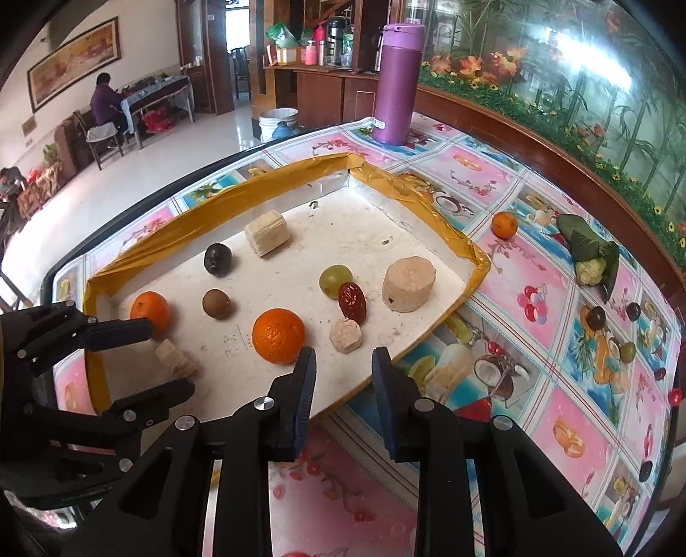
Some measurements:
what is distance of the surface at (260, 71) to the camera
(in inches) Depth: 60.4 inches.
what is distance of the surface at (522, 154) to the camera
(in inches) Depth: 32.6 inches.
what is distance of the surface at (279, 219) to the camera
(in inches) Depth: 8.4 inches.
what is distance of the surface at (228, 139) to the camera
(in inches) Depth: 86.6 inches.
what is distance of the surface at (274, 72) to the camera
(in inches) Depth: 56.9 inches.
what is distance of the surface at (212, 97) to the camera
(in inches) Depth: 102.5 inches.
